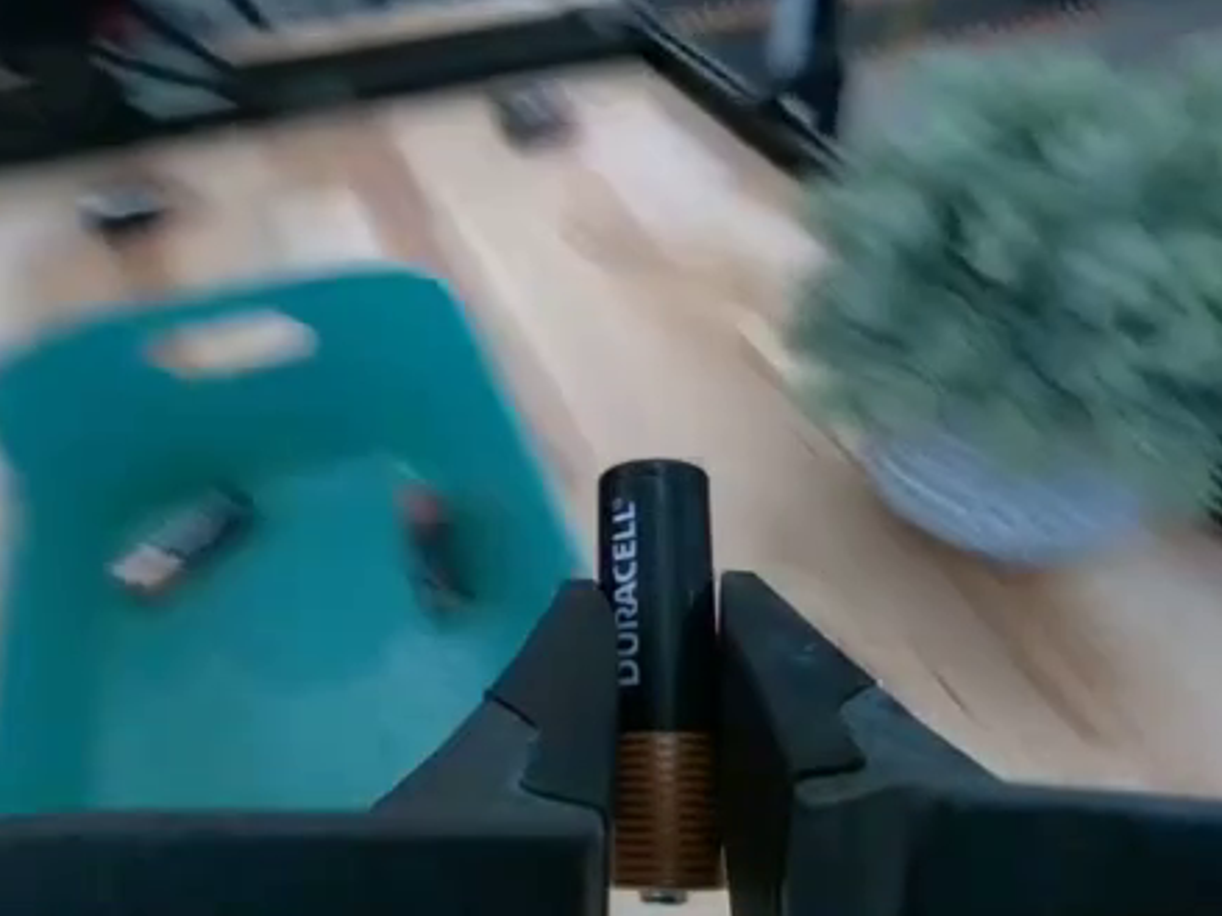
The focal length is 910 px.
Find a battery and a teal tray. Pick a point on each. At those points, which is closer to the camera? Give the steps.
Battery: pixel (652, 661), depth ≈ 9.5 cm
Teal tray: pixel (54, 410), depth ≈ 27.5 cm
Depths: 9.5 < 27.5
Closer: battery
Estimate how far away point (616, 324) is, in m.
0.400
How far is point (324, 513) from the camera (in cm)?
31.8
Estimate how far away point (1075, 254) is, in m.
0.206
